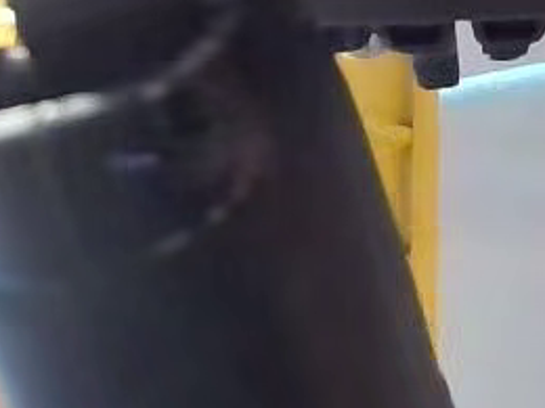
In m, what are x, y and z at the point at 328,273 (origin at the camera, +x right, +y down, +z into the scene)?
(0.005, 0.006, 0.053)

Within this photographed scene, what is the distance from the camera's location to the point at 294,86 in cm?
5.1

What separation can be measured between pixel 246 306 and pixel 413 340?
0.018m

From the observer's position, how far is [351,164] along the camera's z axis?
0.055m

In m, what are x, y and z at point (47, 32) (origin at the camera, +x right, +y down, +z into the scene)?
(-0.016, -0.012, 0.049)

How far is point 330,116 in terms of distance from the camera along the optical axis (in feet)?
0.176

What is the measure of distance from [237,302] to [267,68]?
0.059 feet

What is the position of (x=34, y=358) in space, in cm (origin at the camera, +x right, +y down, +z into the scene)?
(-1.7, 1.1, 5.2)

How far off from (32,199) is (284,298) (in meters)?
0.019

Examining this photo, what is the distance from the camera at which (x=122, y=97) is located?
45mm

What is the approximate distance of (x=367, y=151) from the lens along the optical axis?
5.9 centimetres

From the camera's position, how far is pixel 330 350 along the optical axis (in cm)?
5.3

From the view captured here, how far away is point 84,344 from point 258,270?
1.3 centimetres

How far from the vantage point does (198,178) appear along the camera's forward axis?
0.155 ft

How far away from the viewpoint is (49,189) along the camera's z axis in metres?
0.047

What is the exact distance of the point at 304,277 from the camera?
52 mm
